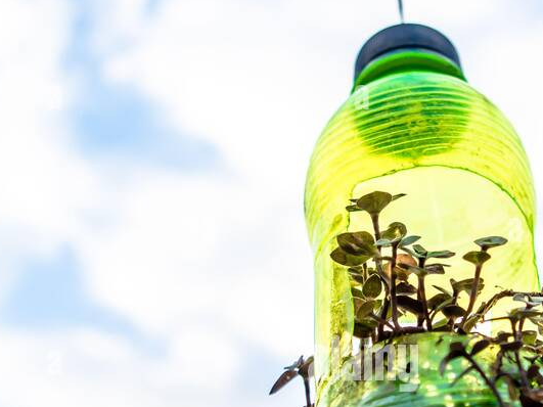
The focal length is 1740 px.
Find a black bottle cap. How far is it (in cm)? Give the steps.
Position in the image: (405, 43)
Opposite edges: (360, 48), (448, 40)
Span in the image = sqrt((448 - 360)**2 + (48 - 40)**2) = 88 px
True span ~ 2.8 cm
Depth = focal length * true span / span in the image = 1740 * 2.8 / 88 = 55.4 cm
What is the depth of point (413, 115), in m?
0.507
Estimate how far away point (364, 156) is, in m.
0.509
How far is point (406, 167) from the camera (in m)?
0.502
